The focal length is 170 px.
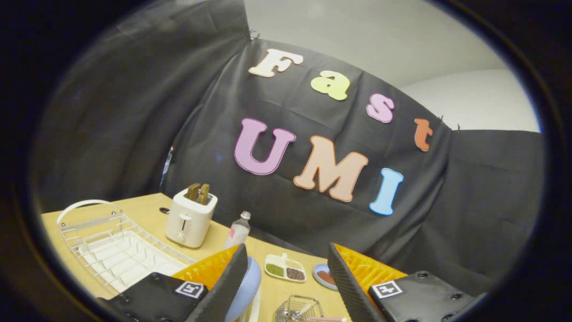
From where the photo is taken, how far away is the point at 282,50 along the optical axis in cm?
109.1

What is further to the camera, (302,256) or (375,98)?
(375,98)

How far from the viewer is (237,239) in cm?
46.3

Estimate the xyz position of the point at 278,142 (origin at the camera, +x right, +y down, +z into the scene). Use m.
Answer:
(-0.039, -0.115, 0.928)

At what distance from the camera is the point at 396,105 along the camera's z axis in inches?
39.00

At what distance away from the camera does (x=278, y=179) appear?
88.7cm

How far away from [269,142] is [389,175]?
71.8 centimetres

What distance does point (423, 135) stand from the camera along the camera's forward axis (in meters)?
0.94

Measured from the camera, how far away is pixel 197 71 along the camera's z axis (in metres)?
0.81

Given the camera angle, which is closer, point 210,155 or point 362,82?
point 210,155

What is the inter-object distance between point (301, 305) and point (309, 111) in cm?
102.7

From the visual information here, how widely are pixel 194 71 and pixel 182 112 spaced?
29.2 cm

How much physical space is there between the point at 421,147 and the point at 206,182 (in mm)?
1384

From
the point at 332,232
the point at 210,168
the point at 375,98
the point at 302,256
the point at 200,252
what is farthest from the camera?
the point at 375,98

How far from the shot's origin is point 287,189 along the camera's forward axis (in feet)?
2.87

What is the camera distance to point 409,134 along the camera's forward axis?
3.092ft

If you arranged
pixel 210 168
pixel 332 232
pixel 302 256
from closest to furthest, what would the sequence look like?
1. pixel 302 256
2. pixel 332 232
3. pixel 210 168

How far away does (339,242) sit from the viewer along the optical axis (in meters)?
0.79

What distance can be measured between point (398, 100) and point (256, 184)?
3.862ft

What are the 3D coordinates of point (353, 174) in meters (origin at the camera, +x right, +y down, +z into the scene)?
(0.363, 0.076, 0.881)

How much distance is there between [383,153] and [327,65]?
0.80 metres

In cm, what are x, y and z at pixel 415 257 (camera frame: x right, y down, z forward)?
(79.1, 64.8, 66.6)
